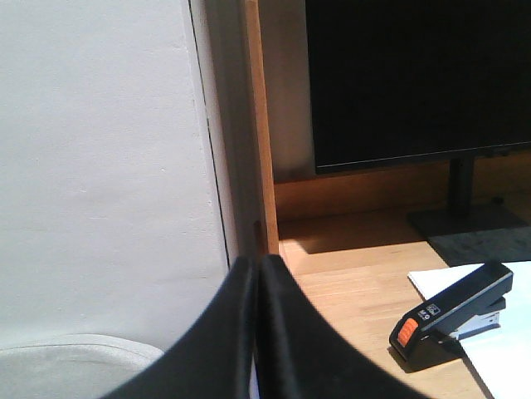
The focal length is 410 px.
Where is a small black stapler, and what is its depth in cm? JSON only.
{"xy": [463, 311], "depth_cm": 43.3}
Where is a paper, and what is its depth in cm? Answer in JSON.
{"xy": [499, 352], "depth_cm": 43.1}
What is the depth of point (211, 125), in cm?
55.0
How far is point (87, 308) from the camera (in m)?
0.558
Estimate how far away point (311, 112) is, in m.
0.572
